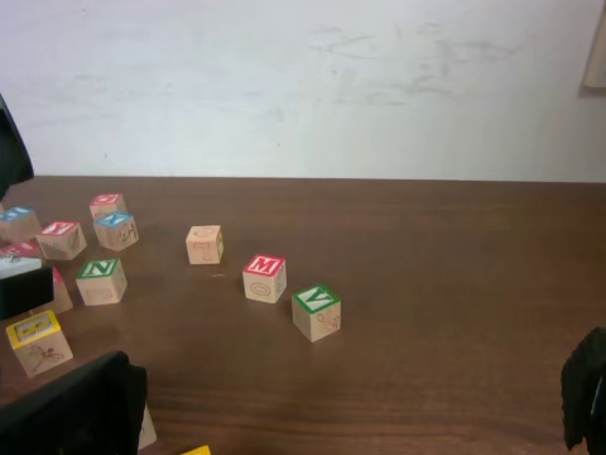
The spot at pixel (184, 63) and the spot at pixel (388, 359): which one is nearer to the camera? the spot at pixel (388, 359)
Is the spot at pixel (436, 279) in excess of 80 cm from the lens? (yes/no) no
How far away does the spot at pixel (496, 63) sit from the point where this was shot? 52.0 cm
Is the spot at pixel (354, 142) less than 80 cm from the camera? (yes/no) yes
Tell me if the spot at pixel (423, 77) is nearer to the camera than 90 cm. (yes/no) yes
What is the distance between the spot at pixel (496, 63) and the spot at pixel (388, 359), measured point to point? 42.4 cm
